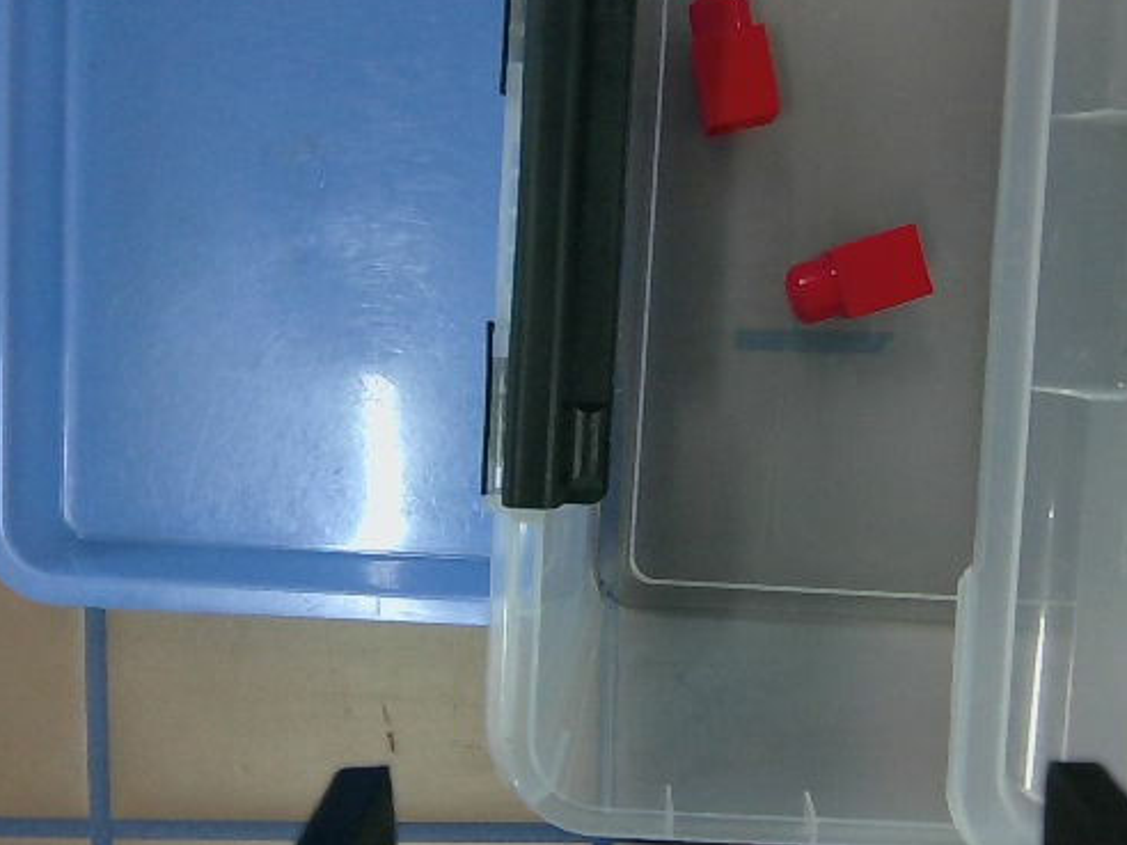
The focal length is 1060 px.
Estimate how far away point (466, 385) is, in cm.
48.8
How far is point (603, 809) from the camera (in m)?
0.33
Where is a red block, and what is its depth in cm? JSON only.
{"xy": [731, 44], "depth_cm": 44.3}
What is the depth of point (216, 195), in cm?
47.8
